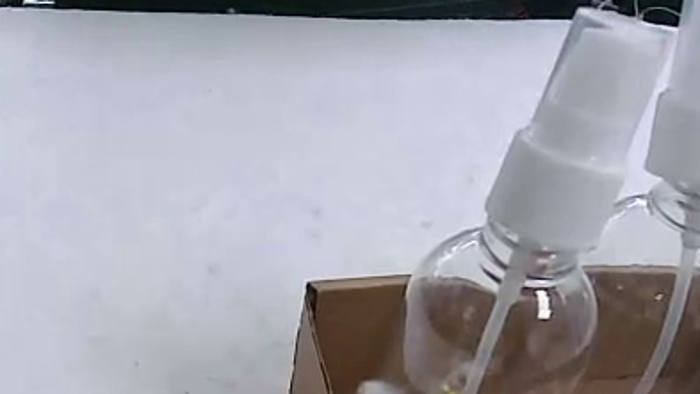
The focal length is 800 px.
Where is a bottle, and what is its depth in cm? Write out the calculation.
Location: (497, 330)
Edges: (422, 262), (595, 307)
Span in the image = sqrt((595 - 422)**2 + (307 - 262)**2) = 179 px
Physical span ~ 3.9 cm
Depth = focal length * physical span / span in the image = 800 * 3.9 / 179 = 17.4 cm
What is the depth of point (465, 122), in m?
0.389
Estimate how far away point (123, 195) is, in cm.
33.9
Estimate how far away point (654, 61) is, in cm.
13.9
